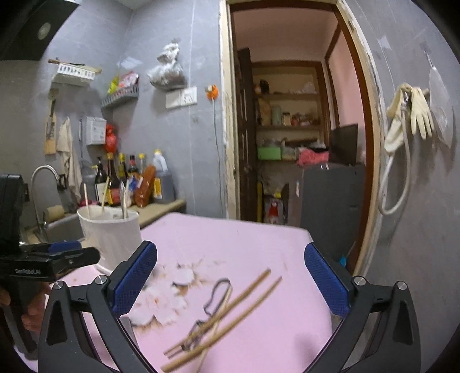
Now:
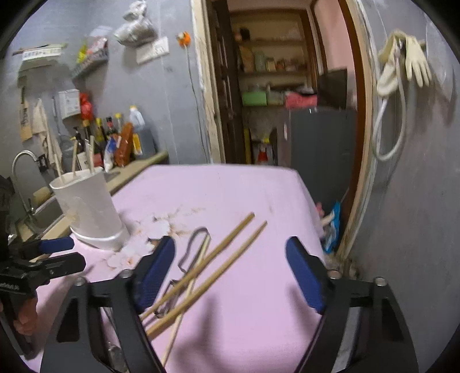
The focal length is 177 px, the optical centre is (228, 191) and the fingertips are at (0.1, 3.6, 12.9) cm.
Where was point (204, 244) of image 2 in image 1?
[227, 293]
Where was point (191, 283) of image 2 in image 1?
[216, 324]
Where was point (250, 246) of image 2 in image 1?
[267, 297]
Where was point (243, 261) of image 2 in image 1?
[261, 310]
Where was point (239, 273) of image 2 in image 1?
[257, 318]
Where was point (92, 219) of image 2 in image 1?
[118, 253]
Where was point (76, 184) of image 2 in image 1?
[108, 223]
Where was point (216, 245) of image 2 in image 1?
[237, 294]
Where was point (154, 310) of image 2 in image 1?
[181, 344]
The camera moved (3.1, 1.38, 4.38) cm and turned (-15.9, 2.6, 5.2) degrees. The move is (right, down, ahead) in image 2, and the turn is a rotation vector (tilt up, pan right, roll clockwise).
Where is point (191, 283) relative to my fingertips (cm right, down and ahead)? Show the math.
Match in image 1: (216, 324)
Lens distortion: too large to triangulate
Depth by eye ≈ 18.4 cm
Right of the camera ≈ -4.3 cm
Down from the camera ≈ 10.7 cm
Offset = (right, down, depth) − fingertips = (-4.3, 10.7, 18.4) − (0.1, 3.6, 12.9) = (-4.4, 7.1, 5.5) cm
Is that point where the fingertips would close? no
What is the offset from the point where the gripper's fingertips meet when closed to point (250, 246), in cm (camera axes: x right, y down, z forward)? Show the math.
Match in image 1: (267, 297)
Lens distortion: too large to triangulate
Depth by eye ≈ 22.9 cm
Right of the camera ≈ 3.0 cm
Down from the camera ≈ 7.3 cm
Offset = (right, down, depth) − fingertips = (3.0, 7.3, 22.9) − (0.1, 3.6, 12.9) = (2.9, 3.7, 10.0) cm
Is that point where the fingertips would close? no
